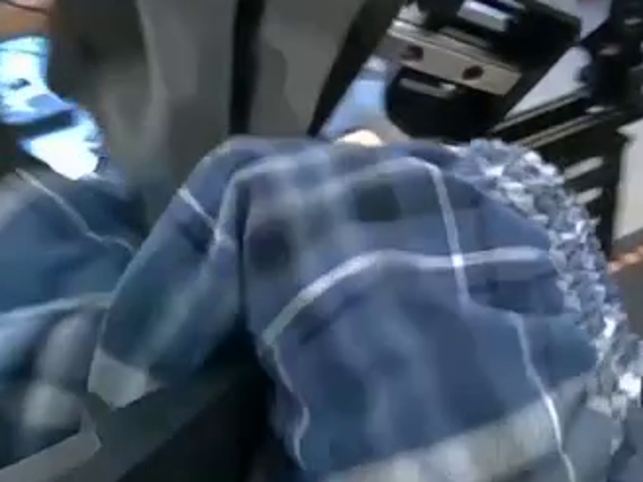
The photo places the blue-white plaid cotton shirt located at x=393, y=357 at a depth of 3.4 inches.
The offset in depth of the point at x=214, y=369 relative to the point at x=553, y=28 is -3.5 inches.
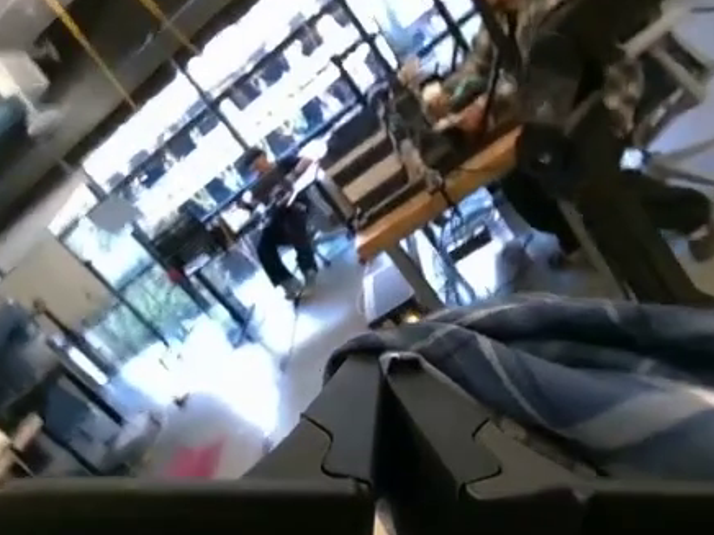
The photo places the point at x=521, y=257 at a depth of 95.6 inches.
